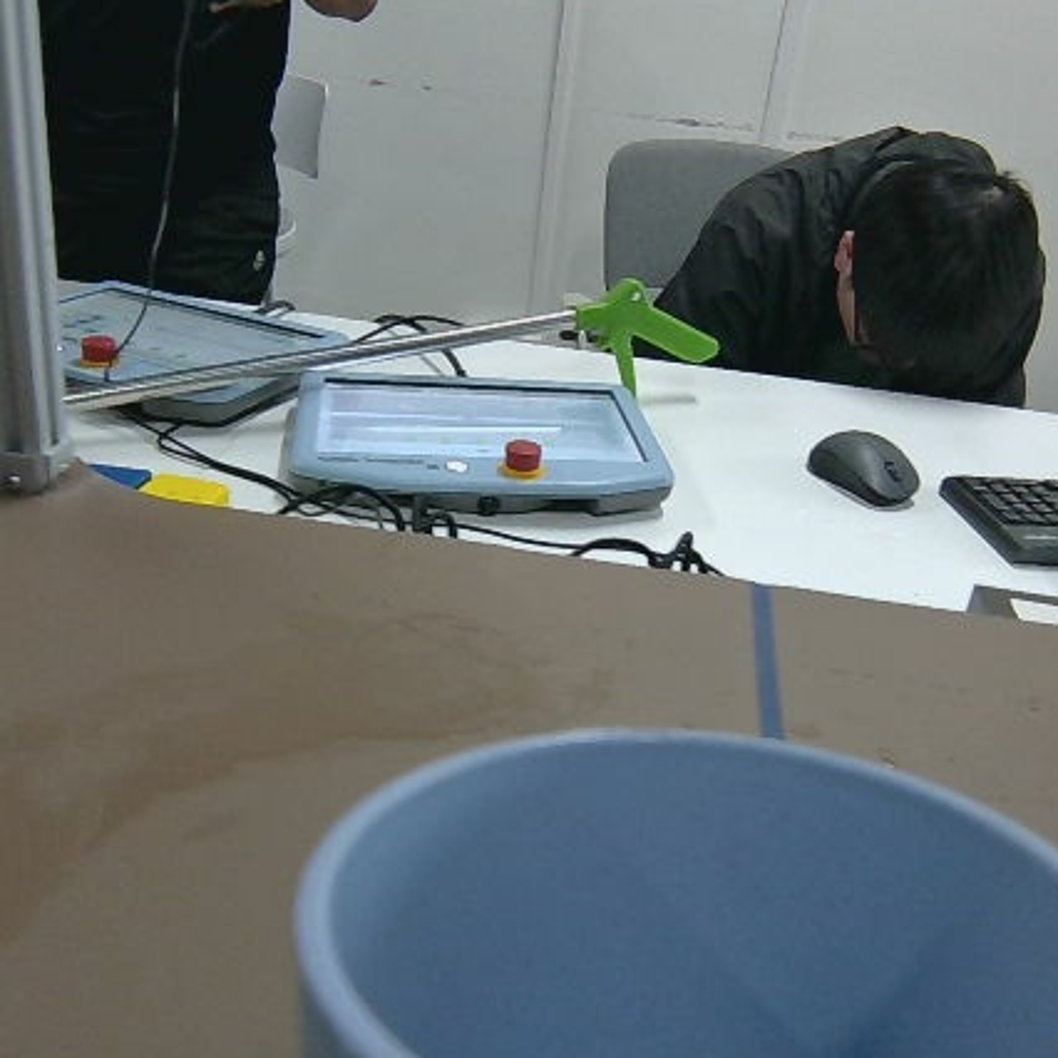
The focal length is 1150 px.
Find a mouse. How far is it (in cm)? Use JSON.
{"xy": [868, 468], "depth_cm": 98.6}
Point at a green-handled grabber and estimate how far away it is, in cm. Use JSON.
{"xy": [624, 314], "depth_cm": 107.8}
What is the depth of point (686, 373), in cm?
123.3
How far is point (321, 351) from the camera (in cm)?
101.4
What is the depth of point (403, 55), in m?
2.304
